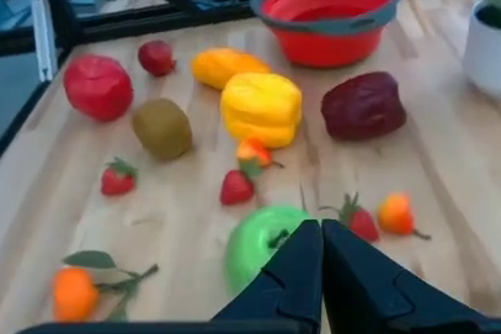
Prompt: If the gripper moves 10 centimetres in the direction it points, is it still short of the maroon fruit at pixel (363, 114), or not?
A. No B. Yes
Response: B.

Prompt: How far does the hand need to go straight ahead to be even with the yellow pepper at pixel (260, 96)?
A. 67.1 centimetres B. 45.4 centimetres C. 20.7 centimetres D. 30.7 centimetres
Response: D.

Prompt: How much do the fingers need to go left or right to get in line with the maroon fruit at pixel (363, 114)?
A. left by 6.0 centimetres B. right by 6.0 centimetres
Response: B.

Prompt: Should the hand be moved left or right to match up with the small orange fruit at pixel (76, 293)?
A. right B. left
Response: B.

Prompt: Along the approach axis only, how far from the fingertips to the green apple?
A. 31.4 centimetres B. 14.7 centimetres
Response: B.

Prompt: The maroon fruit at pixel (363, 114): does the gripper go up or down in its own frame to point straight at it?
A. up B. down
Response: B.

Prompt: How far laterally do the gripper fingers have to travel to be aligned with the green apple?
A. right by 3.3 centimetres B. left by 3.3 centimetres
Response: B.

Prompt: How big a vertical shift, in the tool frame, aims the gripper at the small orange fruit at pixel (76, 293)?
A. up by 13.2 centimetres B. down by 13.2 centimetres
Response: B.

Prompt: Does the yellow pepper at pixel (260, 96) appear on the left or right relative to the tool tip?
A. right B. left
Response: B.

